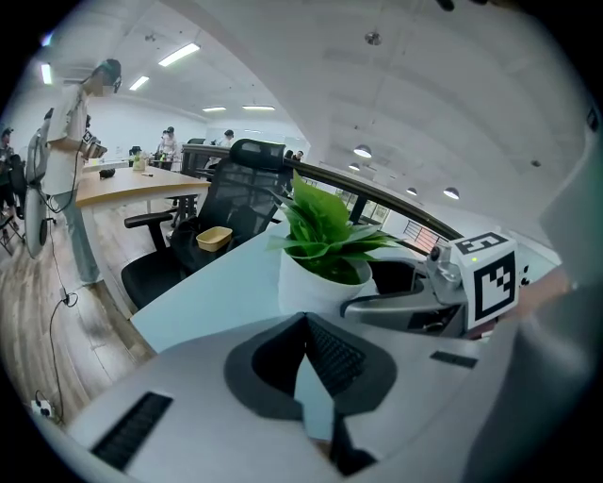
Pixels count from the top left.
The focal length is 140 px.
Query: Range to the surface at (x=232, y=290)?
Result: 18.8 centimetres.
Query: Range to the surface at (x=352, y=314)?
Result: 10.8 centimetres.
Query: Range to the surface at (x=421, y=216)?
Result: 69.8 centimetres.
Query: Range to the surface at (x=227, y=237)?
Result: 60.3 centimetres.
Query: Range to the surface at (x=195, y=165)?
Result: 97.9 centimetres.
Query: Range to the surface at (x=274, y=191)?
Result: 70.5 centimetres.
